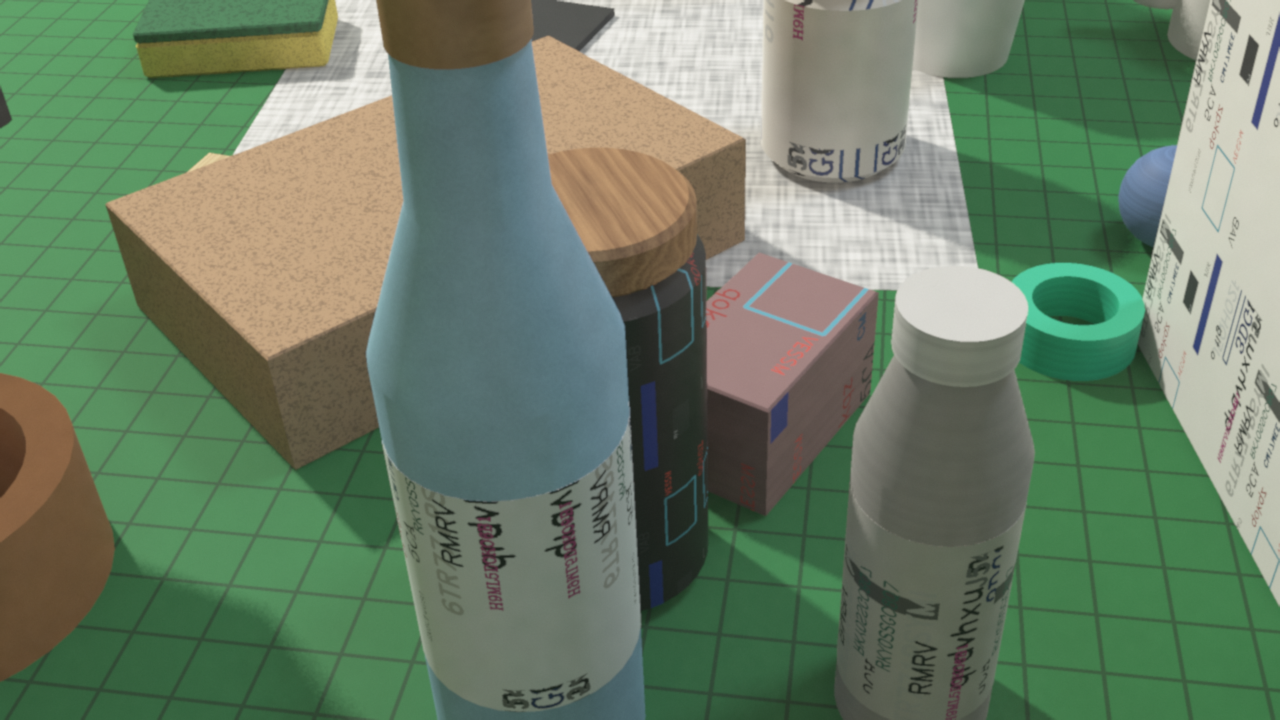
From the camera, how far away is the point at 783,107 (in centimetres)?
62.3

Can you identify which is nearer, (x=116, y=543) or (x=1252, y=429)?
(x=1252, y=429)

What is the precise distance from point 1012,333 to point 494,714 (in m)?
0.164

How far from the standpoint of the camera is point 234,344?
0.490 meters

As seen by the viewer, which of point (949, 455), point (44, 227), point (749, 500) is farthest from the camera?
point (44, 227)

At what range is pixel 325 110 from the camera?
2.339ft

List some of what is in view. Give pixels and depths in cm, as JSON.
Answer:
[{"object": "bottle", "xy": [936, 504], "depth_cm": 33.4}]

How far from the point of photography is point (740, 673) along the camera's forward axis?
420mm

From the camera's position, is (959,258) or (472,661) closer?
(472,661)

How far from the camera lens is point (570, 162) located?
15.37 inches

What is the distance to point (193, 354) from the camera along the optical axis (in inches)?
21.33

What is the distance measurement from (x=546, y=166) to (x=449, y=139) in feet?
0.084

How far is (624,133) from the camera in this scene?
0.579m

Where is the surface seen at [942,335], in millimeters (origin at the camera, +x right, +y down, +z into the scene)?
(68, -5, 315)

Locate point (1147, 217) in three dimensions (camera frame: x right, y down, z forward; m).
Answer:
(0.205, -0.058, 0.567)

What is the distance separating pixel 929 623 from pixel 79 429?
0.328 metres

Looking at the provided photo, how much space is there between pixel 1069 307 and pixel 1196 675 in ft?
0.587

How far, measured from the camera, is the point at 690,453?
0.409 metres
